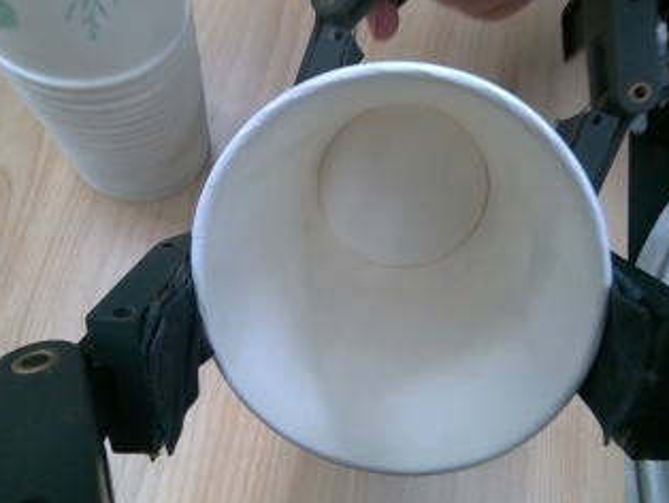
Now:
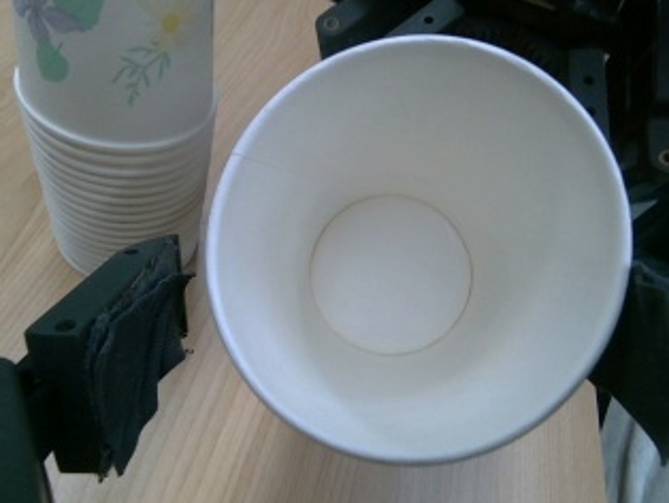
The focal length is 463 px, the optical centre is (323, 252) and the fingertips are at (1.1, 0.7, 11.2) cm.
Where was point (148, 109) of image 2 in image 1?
[114, 39]
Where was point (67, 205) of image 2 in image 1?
[70, 142]
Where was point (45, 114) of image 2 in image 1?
[14, 61]
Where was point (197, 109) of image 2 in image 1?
[169, 20]
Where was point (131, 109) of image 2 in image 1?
[96, 44]
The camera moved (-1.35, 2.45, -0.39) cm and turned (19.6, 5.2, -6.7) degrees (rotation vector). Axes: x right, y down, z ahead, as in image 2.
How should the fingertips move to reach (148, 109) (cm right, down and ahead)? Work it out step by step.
Same point in image 1: (114, 39)
Lens distortion: small
Corrected for the turn = (114, 39) rotated by (-19.6, -5.2, 6.7) degrees = (101, 182)
Disparity in y = 182 − 109 = 73 px
Pixels from centre = 182 − 252 = -70 px
Depth = (focal length × move down − pixels from centre × move ahead) ÷ disparity = (463 × 2.45 − (-70) × (-0.39)) ÷ 73 = (1134.35 − 27.3) ÷ 73 = 1107.05 ÷ 73 = 15.2 cm
Right of the camera = (x − centre x) × depth ÷ focal length = (148 − 323) × 15.2 ÷ 463 = -5.7 cm
Down from the camera = (y − centre y) × depth ÷ focal length = (109 − 252) × 15.2 ÷ 463 = -4.7 cm
From the fingertips = (right, down, depth) − fingertips = (-5.7, -4.7, 15.2) − (1.1, 0.7, 11.2) = (-6.8, -5.4, 4.0) cm
Between the fingers? no
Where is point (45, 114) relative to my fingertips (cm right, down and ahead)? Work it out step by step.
Same point in image 1: (14, 61)
Lens distortion: small
Corrected for the turn = (14, 61) rotated by (-19.6, -5.2, 6.7) degrees = (-3, 188)
Disparity in y = 188 − 114 = 74 px
Pixels from centre = 188 − 252 = -64 px
Depth = (focal length × move down − pixels from centre × move ahead) ÷ disparity = (463 × 2.45 − (-64) × (-0.39)) ÷ 74 = (1134.35 − 24.96) ÷ 74 = 1109.39 ÷ 74 = 15.0 cm
Right of the camera = (x − centre x) × depth ÷ focal length = (45 − 323) × 15.0 ÷ 463 = -9.0 cm
Down from the camera = (y − centre y) × depth ÷ focal length = (114 − 252) × 15.0 ÷ 463 = -4.5 cm
From the fingertips = (right, down, depth) − fingertips = (-9.0, -4.5, 15.0) − (1.1, 0.7, 11.2) = (-10.1, -5.2, 3.8) cm
Between the fingers? no
